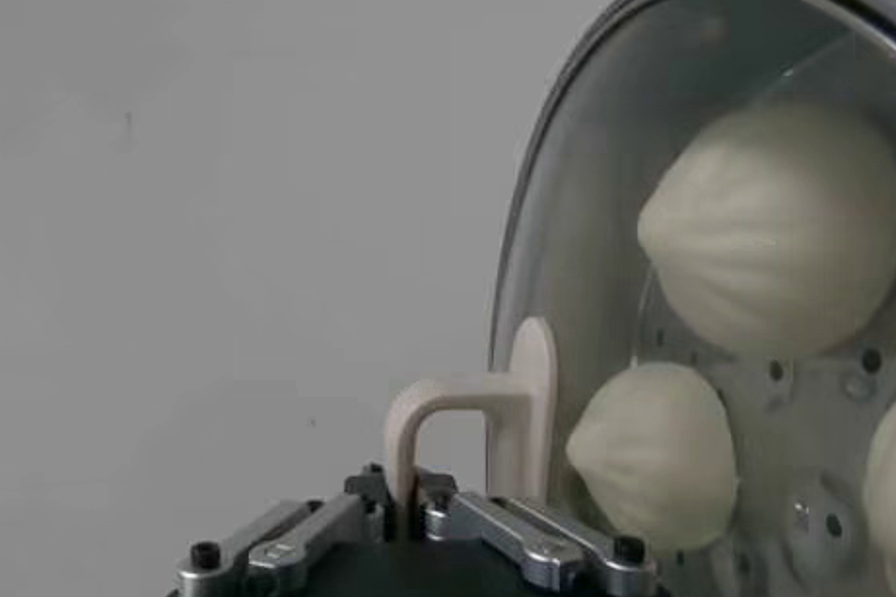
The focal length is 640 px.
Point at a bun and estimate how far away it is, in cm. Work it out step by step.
Location: (776, 224)
Edges: (693, 140), (870, 317)
Apparent size = sqrt((870 - 693)**2 + (317 - 140)**2) = 250 px
Real size ~ 7.3 cm
Distance from the camera = focal length * real size / apparent size = 640 * 7.3 / 250 = 18.7 cm
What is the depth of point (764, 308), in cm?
19.0
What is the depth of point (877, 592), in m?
0.182
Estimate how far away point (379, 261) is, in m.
0.490
